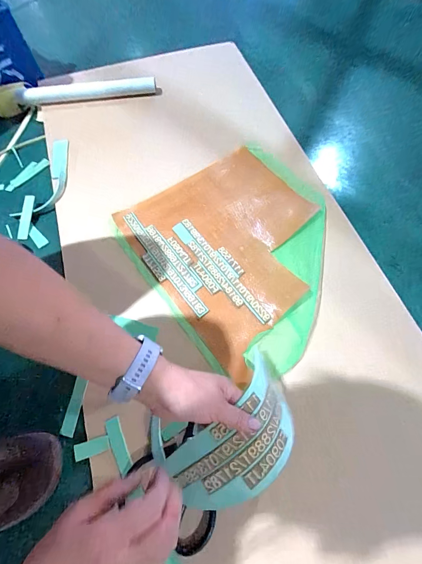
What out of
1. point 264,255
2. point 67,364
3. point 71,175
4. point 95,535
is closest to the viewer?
point 95,535

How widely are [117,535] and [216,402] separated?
0.420ft

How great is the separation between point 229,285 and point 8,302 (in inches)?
13.02

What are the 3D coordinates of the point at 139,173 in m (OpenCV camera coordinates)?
(-0.218, -0.331, 0.872)

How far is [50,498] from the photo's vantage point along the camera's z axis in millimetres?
377

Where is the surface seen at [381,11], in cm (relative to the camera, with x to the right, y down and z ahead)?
(31.2, -49.3, 52.2)

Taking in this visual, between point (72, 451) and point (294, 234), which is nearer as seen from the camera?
point (72, 451)

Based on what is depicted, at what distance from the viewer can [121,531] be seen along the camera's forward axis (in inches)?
8.77

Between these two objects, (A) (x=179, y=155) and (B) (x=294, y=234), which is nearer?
(B) (x=294, y=234)

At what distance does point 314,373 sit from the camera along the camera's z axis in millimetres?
449

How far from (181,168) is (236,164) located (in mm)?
294

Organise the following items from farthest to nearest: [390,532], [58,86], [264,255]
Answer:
1. [58,86]
2. [264,255]
3. [390,532]

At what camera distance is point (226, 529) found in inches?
14.29

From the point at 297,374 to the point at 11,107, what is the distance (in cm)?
87.8

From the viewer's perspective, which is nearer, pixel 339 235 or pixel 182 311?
pixel 182 311

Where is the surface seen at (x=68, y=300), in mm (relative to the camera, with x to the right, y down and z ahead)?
(-130, 17, 259)

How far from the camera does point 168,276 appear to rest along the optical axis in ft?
1.68

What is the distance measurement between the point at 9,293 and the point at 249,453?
0.28 m

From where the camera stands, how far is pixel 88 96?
27.18 inches

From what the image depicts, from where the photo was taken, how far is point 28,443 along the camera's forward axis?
396 mm

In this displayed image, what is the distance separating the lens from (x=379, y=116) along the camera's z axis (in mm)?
700

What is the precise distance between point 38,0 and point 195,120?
4.238 ft

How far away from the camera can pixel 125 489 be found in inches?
9.94
